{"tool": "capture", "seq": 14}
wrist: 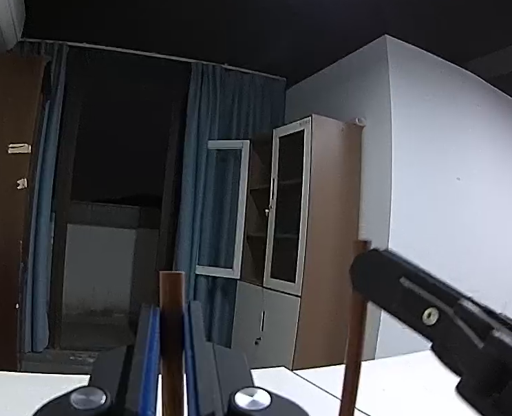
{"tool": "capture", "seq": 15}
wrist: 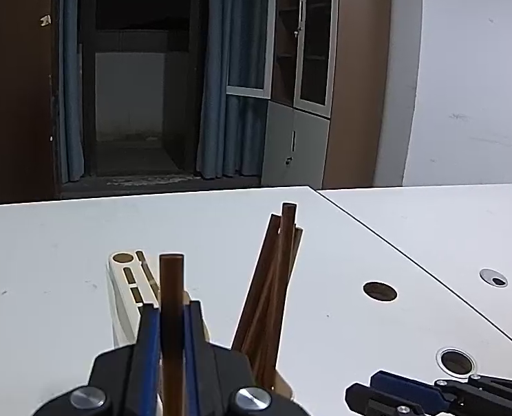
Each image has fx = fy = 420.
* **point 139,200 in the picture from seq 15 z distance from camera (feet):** 3
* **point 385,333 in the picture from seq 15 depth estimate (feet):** 2
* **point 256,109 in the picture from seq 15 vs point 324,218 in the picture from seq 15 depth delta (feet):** 8
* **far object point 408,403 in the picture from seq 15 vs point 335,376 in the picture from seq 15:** point 335,376 in the picture from seq 15
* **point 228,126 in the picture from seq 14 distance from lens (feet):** 11
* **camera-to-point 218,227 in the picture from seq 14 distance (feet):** 11
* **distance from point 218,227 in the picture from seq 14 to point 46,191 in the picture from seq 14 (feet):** 4
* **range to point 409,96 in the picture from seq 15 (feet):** 8
